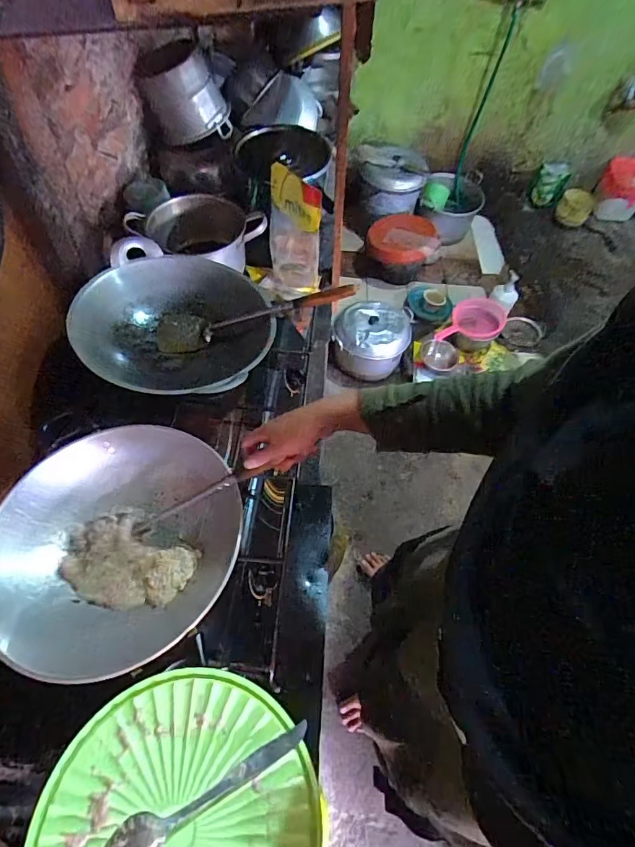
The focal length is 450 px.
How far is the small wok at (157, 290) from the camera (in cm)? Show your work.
Edge pixels: (65, 325), (276, 325)
Real span ≈ 40.3 cm
Span in the image = 276 − 65 = 211 px
Depth = focal length × real span ÷ span in the image = 450 × 40.3 ÷ 211 = 85.9 cm
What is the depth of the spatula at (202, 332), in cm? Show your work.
Edge pixels: (157, 327), (352, 296)
Real span ≈ 37.9 cm
Span in the image = √((352 − 157)² + (327 − 296)²) = 197 px
Depth = focal length × real span ÷ span in the image = 450 × 37.9 ÷ 197 = 86.6 cm
